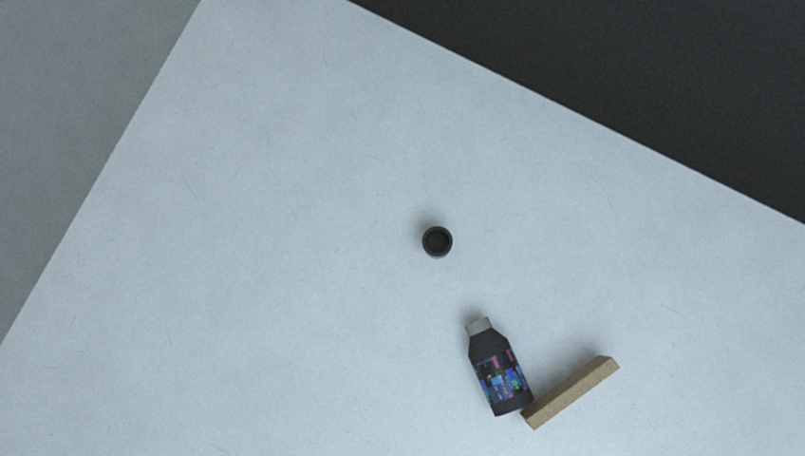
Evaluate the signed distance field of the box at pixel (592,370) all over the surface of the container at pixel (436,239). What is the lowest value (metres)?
0.199 m

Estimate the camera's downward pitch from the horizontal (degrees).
82 degrees

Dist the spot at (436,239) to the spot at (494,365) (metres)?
0.166 m

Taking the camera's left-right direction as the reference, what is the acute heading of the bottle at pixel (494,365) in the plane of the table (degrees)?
66 degrees

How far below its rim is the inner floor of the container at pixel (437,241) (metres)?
0.035 m

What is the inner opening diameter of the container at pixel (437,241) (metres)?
0.028 m

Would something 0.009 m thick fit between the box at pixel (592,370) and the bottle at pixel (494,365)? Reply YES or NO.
NO

